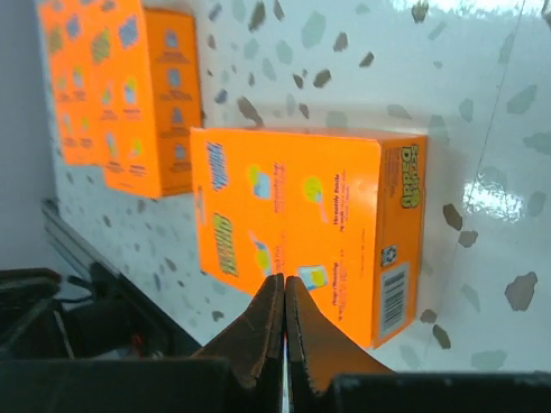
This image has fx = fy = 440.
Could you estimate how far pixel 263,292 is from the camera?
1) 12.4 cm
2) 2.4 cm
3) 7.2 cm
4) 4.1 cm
1

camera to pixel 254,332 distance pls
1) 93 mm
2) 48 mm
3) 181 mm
1

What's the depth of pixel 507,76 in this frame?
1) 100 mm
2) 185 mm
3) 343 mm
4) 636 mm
2

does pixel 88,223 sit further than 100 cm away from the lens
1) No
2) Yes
1

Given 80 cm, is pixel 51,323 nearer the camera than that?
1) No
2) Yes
2

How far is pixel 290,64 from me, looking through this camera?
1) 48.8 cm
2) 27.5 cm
2

